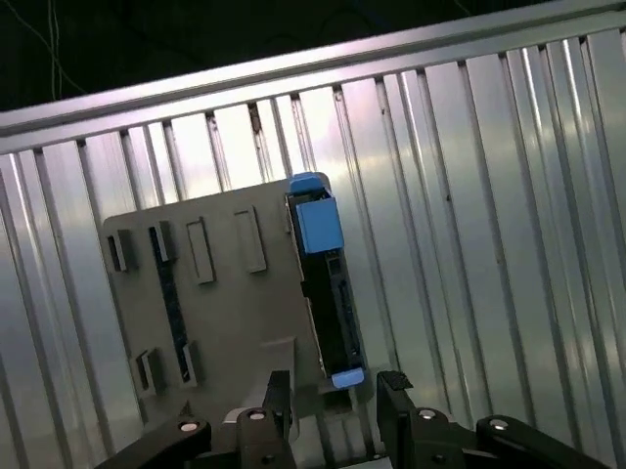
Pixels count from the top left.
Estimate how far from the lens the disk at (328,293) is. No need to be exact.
21 centimetres

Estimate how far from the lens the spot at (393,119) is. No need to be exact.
36 centimetres

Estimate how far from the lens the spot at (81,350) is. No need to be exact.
36 centimetres

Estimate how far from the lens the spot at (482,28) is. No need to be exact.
36 centimetres

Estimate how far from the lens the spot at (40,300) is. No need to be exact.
35 centimetres

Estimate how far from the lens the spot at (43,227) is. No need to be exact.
35 centimetres

